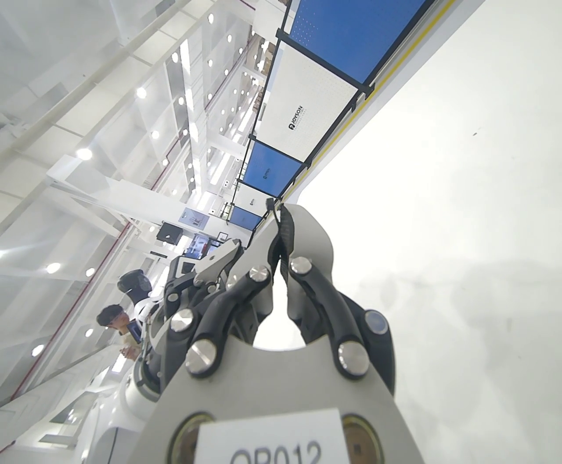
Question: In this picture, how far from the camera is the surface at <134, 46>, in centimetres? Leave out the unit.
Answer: 527.4

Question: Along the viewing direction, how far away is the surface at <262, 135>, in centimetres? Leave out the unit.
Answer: 298.0

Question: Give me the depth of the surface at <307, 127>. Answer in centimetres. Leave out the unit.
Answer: 267.1

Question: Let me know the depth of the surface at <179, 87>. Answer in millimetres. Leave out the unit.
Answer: 6724

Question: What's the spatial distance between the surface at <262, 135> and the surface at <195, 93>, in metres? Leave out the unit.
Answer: 5.839

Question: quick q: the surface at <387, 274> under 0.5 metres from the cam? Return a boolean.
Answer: true

